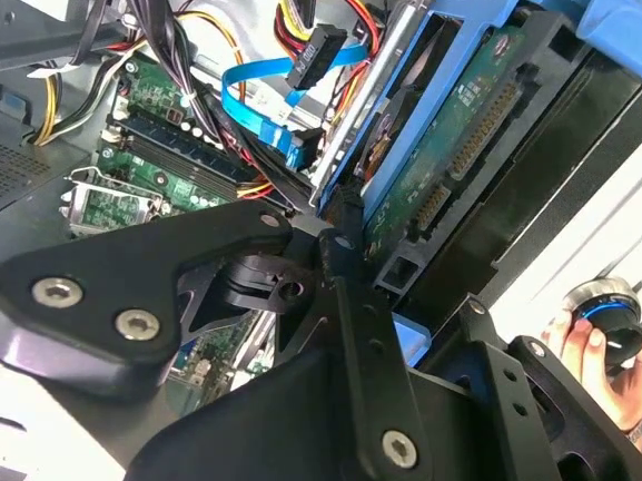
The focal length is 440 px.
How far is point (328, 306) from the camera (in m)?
0.09
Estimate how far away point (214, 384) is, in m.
0.42
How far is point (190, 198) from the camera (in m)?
0.36
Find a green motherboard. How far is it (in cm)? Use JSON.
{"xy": [412, 199], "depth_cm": 11.8}
